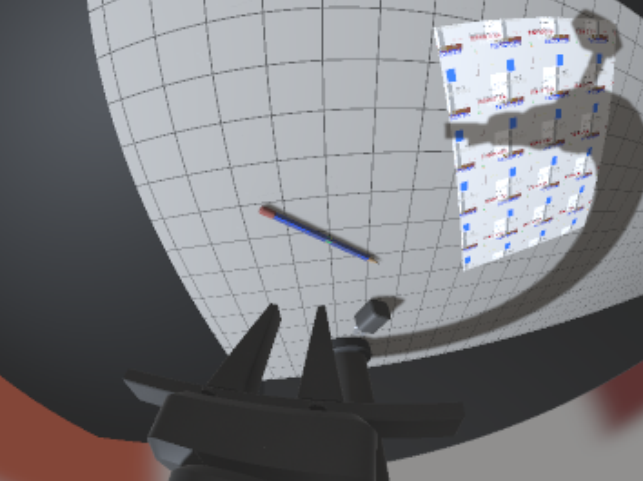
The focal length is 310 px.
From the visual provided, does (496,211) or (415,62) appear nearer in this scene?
(415,62)

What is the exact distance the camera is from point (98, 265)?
1.326 meters

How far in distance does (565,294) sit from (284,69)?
604 mm

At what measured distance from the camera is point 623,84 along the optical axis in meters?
0.191

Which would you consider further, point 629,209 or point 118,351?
point 118,351

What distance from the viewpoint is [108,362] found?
1.963 meters

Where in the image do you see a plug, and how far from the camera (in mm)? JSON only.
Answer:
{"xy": [371, 316], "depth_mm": 373}

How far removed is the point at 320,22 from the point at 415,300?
0.351 metres

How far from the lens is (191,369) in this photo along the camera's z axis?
6.800 ft

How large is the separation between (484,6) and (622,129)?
248 mm

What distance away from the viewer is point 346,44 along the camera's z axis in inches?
7.70

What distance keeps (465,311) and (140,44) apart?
0.522m

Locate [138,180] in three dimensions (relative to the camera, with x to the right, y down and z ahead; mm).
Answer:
(-170, -57, 251)

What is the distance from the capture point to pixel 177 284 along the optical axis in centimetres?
146.3

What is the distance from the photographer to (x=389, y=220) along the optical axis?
30.9 cm

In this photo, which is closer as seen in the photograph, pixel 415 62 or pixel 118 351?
pixel 415 62

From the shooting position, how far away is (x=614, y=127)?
0.752 feet

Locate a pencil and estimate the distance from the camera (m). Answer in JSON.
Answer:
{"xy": [315, 233], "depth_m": 0.304}

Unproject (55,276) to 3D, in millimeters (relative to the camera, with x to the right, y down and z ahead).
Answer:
(-1559, 162, 1334)
